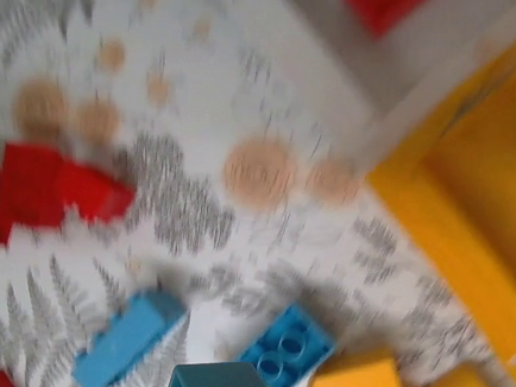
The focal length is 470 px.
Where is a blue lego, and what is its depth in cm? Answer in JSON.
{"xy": [150, 316], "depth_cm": 24.1}
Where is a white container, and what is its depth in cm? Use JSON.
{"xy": [314, 46], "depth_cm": 20.3}
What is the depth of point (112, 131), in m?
0.277
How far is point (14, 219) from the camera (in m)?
0.270
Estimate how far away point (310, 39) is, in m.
0.203
